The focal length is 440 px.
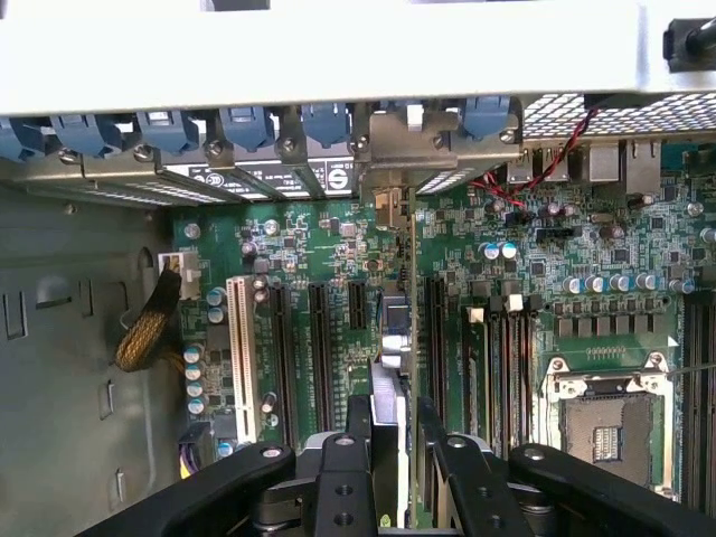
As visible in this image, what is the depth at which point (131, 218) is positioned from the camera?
0.202 meters

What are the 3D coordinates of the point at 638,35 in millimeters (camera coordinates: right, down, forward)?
(52, -44, 81)

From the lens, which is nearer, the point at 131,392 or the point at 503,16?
the point at 503,16

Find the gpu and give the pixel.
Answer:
(393,335)

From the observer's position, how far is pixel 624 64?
0.267 feet

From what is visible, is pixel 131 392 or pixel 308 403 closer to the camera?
pixel 131 392

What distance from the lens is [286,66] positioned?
7.9cm

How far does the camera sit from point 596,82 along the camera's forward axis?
81mm

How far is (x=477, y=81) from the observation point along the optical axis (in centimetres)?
8.1

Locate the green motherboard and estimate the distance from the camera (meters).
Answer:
(527, 241), 0.235 meters

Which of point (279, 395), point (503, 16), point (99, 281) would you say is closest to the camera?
point (503, 16)

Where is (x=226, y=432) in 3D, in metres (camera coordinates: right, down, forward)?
(-0.070, 0.085, 0.235)

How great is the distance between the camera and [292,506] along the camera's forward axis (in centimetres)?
9.4

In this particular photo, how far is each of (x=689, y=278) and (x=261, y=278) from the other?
23.2 centimetres

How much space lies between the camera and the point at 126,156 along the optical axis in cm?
12.1

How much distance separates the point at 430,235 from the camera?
234mm

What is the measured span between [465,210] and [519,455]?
154 mm

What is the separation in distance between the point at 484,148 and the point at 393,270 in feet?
0.390

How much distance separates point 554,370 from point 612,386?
0.035 metres
